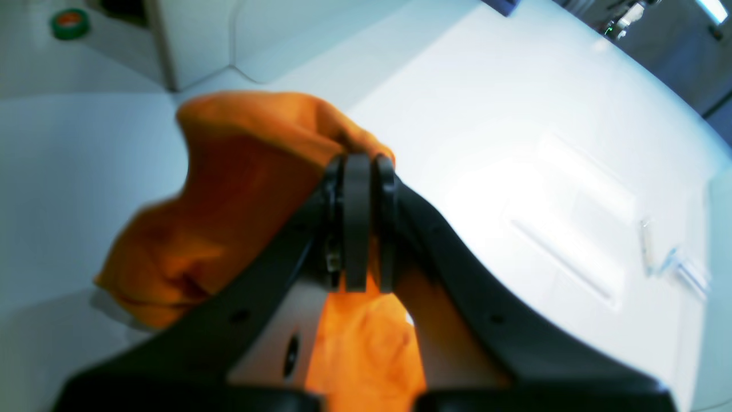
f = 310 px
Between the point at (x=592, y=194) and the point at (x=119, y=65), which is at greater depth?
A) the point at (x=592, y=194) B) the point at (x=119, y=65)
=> A) the point at (x=592, y=194)
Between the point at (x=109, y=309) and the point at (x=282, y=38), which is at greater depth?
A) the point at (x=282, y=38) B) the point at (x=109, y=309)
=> A) the point at (x=282, y=38)
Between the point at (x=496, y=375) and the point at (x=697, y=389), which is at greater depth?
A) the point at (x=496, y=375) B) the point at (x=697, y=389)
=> B) the point at (x=697, y=389)
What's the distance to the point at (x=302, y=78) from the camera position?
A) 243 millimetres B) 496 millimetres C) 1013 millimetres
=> B) 496 millimetres
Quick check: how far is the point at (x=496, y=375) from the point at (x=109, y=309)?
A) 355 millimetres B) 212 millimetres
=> A) 355 millimetres
